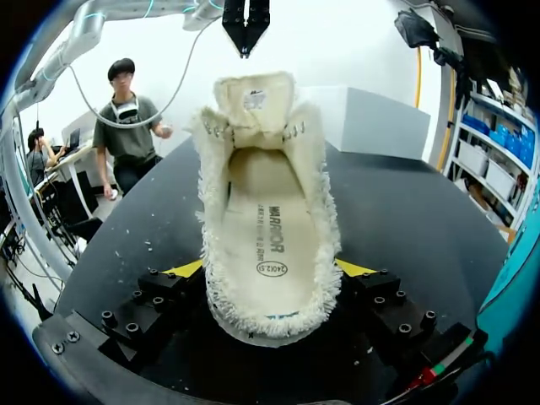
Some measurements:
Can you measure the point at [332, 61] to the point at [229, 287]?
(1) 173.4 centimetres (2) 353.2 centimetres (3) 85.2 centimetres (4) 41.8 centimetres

(1)

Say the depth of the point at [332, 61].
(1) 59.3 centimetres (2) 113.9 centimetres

(2)

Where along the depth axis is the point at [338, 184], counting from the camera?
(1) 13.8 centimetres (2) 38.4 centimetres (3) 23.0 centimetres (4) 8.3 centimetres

(3)

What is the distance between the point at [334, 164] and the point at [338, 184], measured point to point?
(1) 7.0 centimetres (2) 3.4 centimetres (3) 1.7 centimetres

(1)

